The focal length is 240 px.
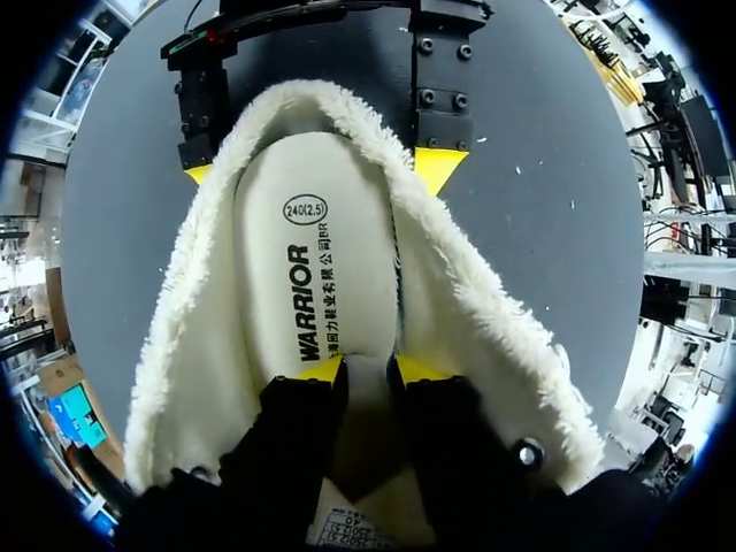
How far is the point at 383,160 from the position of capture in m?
0.064

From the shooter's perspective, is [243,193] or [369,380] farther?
[369,380]

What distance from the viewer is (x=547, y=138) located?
109 millimetres

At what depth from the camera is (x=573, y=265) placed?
11.7 centimetres

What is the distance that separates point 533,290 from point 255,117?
15.6 cm

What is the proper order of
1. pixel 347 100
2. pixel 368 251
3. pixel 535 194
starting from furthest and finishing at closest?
pixel 535 194 > pixel 368 251 > pixel 347 100

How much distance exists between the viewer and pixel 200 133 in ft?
0.227

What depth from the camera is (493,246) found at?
0.375ft

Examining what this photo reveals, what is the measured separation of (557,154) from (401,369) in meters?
0.160

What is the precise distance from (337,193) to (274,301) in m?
0.051

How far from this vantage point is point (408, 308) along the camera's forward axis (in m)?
0.095

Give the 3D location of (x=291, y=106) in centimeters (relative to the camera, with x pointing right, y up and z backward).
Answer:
(-2.7, 5.6, -6.7)

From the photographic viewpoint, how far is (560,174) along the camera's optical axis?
112 mm

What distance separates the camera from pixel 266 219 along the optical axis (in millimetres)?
86

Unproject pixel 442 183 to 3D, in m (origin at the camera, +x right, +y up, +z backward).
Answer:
(0.027, 0.033, -0.085)

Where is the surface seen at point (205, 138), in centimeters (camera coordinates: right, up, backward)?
(-6.6, 5.2, -7.0)

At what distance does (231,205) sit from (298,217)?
2.7 centimetres

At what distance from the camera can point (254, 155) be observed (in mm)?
75

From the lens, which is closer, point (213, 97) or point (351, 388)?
point (213, 97)

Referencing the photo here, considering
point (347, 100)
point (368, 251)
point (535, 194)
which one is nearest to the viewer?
point (347, 100)

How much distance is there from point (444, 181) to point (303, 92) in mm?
60

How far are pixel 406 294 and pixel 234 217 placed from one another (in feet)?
0.245

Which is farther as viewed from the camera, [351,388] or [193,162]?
[351,388]
